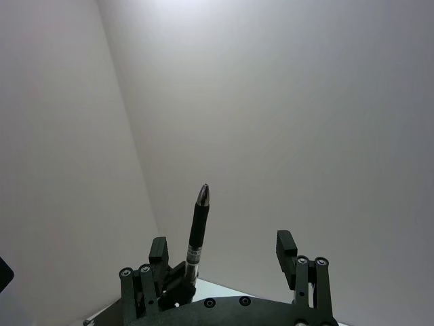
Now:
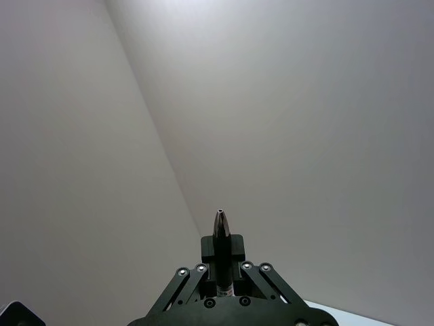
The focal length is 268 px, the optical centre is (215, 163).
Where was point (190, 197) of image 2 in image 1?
[153, 188]
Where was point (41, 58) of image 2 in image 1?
[21, 27]
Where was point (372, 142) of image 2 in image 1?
[322, 155]
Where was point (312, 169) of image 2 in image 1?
[270, 173]
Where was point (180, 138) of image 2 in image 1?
[152, 130]
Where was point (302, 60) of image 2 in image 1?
[273, 76]
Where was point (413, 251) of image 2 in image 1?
[342, 251]
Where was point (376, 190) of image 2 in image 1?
[320, 196]
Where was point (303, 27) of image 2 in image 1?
[278, 47]
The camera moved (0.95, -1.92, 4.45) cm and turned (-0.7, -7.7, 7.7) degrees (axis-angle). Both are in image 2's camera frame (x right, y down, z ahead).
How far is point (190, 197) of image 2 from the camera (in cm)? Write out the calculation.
Match in image 1: (153, 188)
Lens distortion: small
Corrected for the turn = (153, 188) rotated by (0.7, 7.7, -7.7) degrees = (194, 190)
Parallax in y = 190 - 197 = -7 px, too small to triangulate
Depth by eye: about 89.7 cm
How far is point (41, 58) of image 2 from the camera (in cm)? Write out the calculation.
Match in image 1: (21, 27)
Lens distortion: small
Corrected for the turn = (21, 27) rotated by (0.7, 7.7, -7.7) degrees = (56, 57)
Parallax in x = 56 - 41 = 15 px
Pixels from centre = 56 - 215 = -159 px
Depth = (focal length * move right - pixels from centre * move ahead) / parallax = (268 * 0.95 - (-159) * 4.45) / 15 = (254.6 - (-707.55)) / 15 = 962.15 / 15 = 64.1 cm
